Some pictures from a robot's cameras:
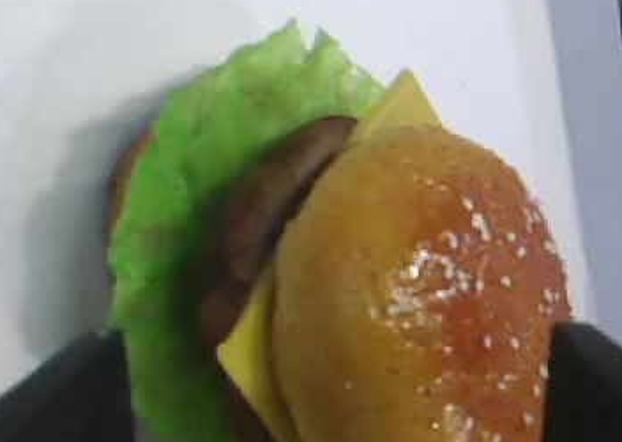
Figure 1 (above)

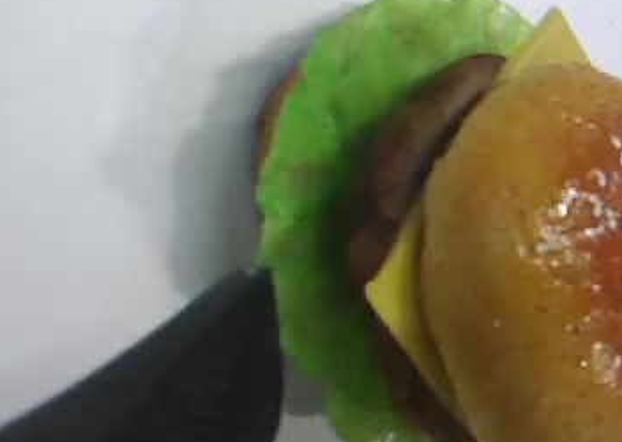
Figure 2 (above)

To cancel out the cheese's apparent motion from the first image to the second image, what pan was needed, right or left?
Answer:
Right.
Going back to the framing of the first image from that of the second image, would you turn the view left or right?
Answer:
Right.
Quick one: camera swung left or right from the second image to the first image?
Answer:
Right.
